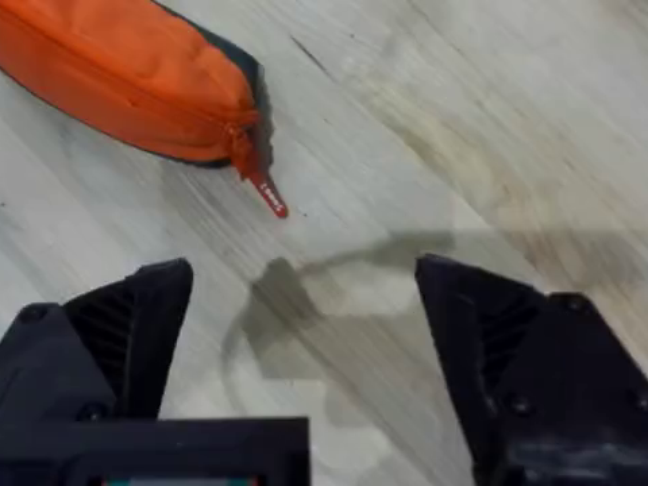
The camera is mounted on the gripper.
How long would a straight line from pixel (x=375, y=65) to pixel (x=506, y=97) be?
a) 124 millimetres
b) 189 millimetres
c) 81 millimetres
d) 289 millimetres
c
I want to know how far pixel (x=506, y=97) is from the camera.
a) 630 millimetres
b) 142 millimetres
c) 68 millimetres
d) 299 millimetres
d
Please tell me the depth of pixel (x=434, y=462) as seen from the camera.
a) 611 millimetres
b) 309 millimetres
b
